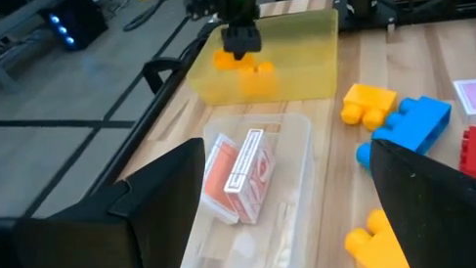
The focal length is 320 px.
Q1. Estimate how far the small yellow plastic brick @ (x=369, y=102) lies from the large blue brick @ (x=414, y=125) in the physical scene. (in cm)
A1. 7.0

Q2. narrower than 20 cm, the small yellow plastic brick @ (x=369, y=102)? Write 1 for yes and 0 for no.
A2. 1

